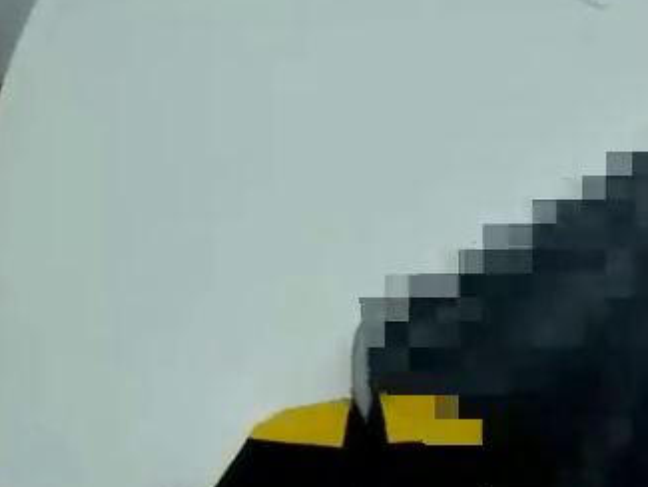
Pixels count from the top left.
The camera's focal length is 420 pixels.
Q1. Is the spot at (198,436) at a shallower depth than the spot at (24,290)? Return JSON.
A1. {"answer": true}

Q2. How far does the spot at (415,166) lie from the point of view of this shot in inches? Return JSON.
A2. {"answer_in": 6.6}

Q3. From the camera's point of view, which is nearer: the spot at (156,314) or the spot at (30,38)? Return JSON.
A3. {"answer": "spot at (156,314)"}

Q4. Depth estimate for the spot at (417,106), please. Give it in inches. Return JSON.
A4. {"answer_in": 7.3}

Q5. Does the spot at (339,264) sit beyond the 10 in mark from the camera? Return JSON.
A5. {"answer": false}

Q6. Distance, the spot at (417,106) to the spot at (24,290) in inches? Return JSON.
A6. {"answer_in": 8.3}

